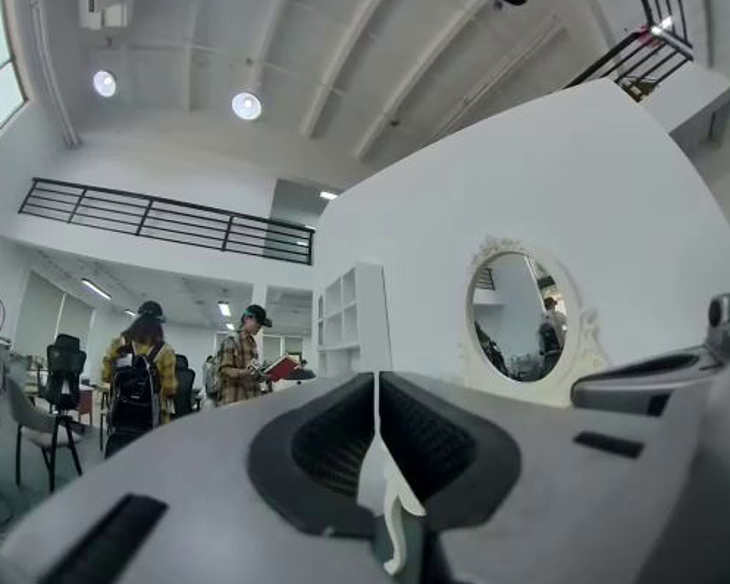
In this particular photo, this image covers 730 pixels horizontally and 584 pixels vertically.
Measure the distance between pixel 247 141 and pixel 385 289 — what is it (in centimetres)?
449.2

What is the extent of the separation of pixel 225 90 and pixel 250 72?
2.180 ft

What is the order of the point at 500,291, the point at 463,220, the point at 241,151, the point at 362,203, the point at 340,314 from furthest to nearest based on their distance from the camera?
the point at 241,151
the point at 362,203
the point at 340,314
the point at 463,220
the point at 500,291

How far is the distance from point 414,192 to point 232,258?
2978mm

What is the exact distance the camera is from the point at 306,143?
431.8 cm

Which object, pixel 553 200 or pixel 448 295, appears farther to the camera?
pixel 448 295

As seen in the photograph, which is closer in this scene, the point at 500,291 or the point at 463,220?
the point at 500,291

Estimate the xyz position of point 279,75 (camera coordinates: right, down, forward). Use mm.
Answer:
(-1627, -3895, 2750)

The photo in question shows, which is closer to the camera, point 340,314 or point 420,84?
point 340,314

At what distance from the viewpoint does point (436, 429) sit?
0.226 ft

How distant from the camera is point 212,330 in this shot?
4.97 meters

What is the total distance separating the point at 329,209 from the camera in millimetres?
3228

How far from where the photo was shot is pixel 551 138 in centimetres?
65.1

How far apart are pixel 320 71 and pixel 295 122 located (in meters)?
1.29

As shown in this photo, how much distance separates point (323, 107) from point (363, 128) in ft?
3.26

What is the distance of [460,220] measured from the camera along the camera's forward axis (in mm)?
1130

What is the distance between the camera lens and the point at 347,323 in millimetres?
1777

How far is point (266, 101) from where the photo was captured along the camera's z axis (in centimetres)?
323.2

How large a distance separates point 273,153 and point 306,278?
2869 mm

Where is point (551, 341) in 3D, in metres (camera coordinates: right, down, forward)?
(0.731, 0.219, 0.719)

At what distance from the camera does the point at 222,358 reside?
1.49 metres

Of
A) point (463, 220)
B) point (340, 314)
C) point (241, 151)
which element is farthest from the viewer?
point (241, 151)

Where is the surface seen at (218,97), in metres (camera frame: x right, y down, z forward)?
(-2.967, -3.693, 2.858)
